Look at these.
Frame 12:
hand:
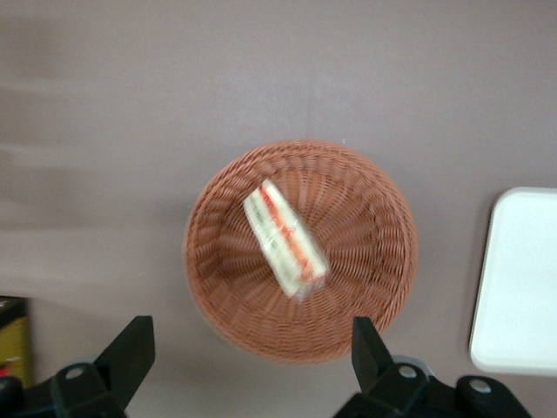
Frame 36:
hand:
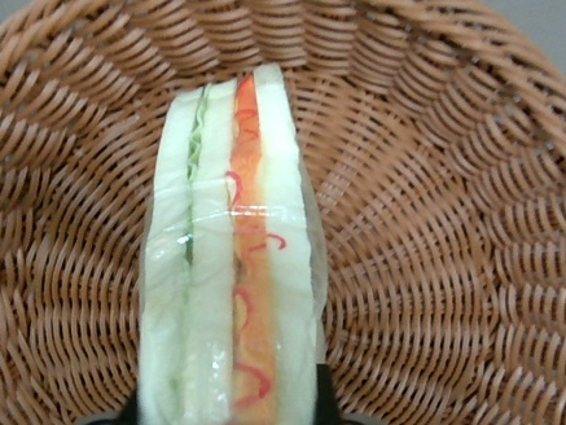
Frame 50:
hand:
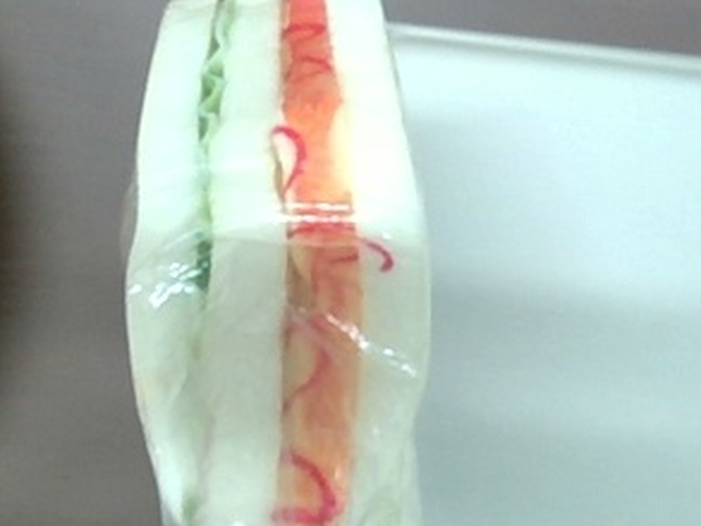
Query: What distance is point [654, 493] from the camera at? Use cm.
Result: 39.6
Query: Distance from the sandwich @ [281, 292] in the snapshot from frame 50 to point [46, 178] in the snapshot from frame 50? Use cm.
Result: 27.4
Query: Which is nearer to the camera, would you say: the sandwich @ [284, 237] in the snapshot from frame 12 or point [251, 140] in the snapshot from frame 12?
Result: sandwich @ [284, 237] in the snapshot from frame 12
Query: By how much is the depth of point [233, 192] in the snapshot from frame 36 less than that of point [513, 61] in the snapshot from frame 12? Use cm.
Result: 27.9
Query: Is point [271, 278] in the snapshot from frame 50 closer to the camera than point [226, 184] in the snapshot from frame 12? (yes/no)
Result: Yes.
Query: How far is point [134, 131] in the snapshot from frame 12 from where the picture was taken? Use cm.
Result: 45.5
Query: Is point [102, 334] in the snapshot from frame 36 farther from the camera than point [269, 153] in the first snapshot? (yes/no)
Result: No.
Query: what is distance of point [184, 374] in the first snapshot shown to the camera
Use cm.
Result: 51.7
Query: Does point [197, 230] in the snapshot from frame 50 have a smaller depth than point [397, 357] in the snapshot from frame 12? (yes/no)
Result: Yes.
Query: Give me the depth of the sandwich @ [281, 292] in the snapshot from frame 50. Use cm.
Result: 13.0
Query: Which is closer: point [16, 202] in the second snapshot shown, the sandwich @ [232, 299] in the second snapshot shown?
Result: sandwich @ [232, 299] in the second snapshot shown
